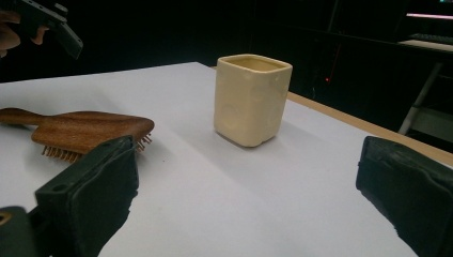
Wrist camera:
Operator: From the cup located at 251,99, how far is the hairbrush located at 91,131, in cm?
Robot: roughly 18.0 centimetres
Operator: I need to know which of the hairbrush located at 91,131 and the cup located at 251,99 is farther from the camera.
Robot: The cup is more distant.
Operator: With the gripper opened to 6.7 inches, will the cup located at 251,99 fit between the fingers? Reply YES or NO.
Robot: YES
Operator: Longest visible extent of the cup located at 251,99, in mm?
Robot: I make the cup located at 251,99 about 136 millimetres.
